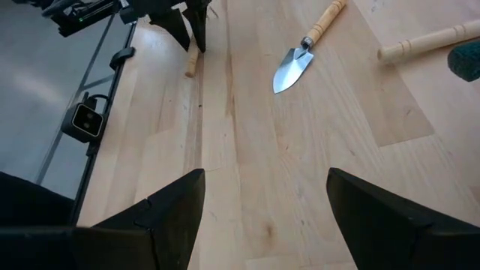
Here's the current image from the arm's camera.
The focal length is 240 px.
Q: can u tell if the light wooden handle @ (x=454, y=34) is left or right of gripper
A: The light wooden handle @ (x=454, y=34)? right.
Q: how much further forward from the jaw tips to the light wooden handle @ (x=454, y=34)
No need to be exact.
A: 165 millimetres in the pointing direction.
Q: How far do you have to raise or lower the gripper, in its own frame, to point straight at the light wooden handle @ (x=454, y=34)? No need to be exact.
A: It's 66 millimetres up.
